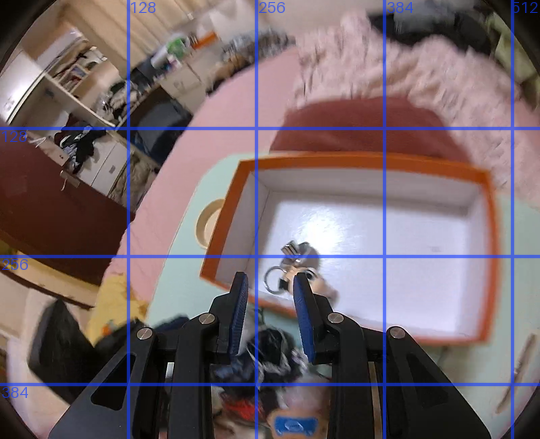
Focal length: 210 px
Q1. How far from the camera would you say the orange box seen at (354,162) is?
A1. 0.152 metres.

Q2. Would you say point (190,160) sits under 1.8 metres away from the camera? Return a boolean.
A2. True

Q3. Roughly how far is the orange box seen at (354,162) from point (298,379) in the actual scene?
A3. 0.189 metres.

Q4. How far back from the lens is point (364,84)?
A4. 0.370 metres.

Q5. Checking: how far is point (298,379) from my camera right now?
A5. 0.143 metres.

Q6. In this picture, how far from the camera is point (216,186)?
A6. 0.314 metres.

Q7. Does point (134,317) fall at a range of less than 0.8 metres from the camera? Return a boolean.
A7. True

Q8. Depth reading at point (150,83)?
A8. 1.284 metres.

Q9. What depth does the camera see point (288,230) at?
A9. 0.222 metres.

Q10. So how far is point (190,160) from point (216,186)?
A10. 0.594 metres.

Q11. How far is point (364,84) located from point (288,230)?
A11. 0.428 metres.

